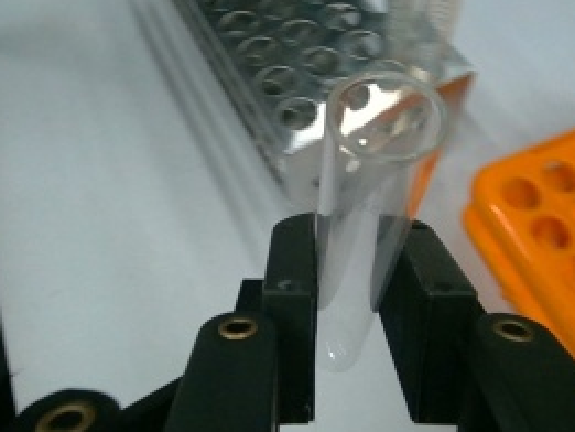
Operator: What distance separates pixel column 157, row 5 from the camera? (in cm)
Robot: 37.5
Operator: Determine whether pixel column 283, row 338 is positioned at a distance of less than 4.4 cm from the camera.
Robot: nope
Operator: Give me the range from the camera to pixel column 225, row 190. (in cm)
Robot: 29.2
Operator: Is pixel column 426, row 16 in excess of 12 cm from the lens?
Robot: yep
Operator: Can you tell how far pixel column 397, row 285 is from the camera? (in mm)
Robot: 87
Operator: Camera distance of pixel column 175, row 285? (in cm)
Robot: 26.6
